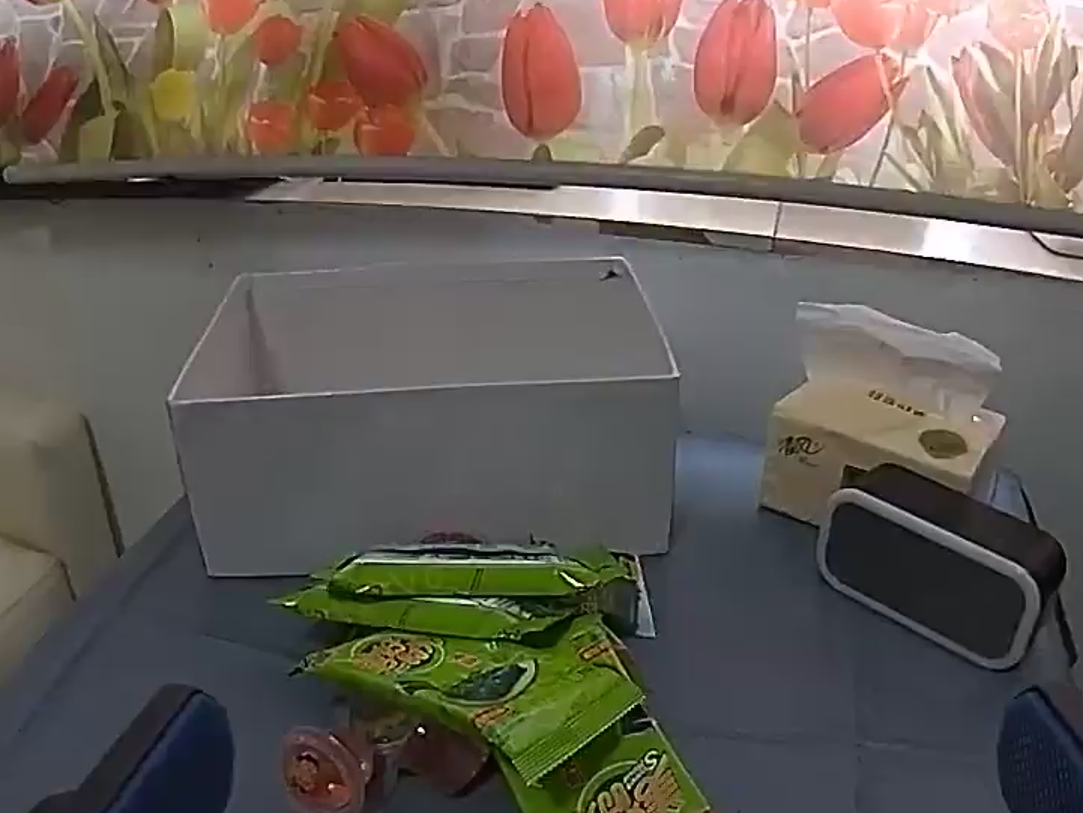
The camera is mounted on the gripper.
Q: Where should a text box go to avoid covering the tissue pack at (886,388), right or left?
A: left
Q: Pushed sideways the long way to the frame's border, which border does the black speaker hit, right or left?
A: left
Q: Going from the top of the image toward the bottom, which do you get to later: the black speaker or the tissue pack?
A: the black speaker
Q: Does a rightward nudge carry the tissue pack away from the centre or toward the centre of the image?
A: away from the centre
